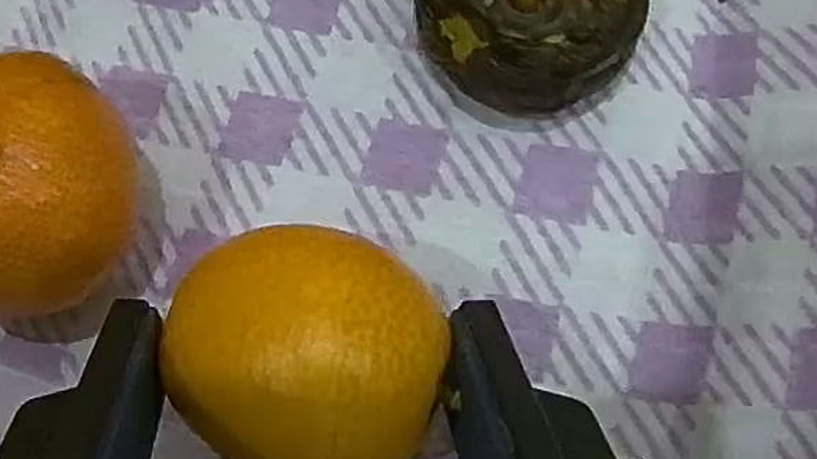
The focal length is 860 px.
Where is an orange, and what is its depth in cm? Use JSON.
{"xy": [302, 349], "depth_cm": 10.0}
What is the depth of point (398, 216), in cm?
13.8
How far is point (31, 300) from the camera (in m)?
0.12
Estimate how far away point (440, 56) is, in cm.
14.0
